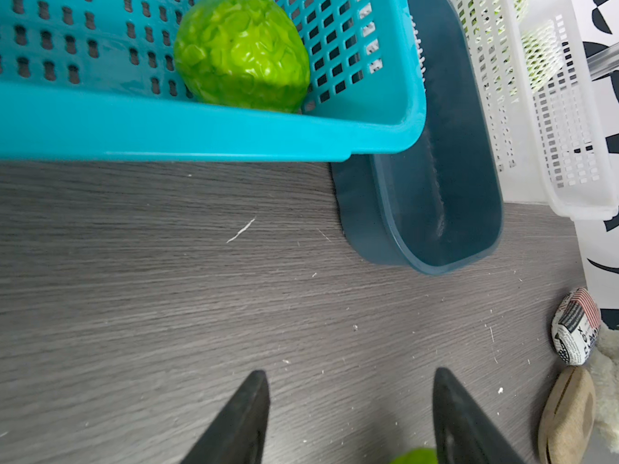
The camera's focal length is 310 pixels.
Suppose two grippers wait at opposite side edges of the image. Which one, right or left, has the shorter reach to the white basket at pixel column 546, row 174?
Right.
Is less or more of the white basket at pixel column 546, row 174 found on the photo's left half than on its right half?
Less.
